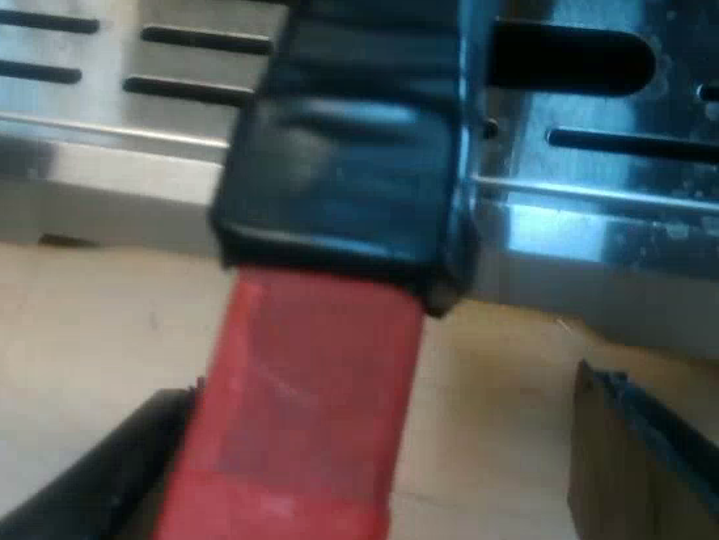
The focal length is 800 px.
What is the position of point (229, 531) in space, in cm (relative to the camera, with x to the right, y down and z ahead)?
(-1.2, 2.5, 7.6)

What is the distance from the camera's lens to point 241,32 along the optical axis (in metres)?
0.216

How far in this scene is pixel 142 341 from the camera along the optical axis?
248 mm

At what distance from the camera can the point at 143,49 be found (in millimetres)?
217

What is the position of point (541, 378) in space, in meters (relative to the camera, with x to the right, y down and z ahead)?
(0.052, 0.031, 0.229)

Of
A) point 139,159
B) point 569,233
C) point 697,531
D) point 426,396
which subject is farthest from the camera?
point 426,396

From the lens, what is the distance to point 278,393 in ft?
0.264

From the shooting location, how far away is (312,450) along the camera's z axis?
78mm

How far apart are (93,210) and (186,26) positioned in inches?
2.17

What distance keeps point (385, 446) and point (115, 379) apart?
18.4cm

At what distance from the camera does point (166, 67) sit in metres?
0.215

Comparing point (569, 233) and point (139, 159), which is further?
point (139, 159)

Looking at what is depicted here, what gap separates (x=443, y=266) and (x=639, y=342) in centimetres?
15.1

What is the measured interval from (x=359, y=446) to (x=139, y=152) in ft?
0.487

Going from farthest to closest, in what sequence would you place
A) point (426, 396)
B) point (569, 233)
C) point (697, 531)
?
point (426, 396)
point (569, 233)
point (697, 531)

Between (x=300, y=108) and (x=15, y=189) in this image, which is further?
(x=15, y=189)

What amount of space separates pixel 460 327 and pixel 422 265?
15.9 centimetres

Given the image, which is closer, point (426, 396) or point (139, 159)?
point (139, 159)

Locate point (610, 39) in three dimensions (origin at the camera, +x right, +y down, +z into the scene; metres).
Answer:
(0.063, -0.058, 0.201)

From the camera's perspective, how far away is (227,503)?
77mm

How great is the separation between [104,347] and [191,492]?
0.596 ft

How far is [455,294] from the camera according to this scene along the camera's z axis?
0.290ft

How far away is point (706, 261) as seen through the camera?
17.9 centimetres
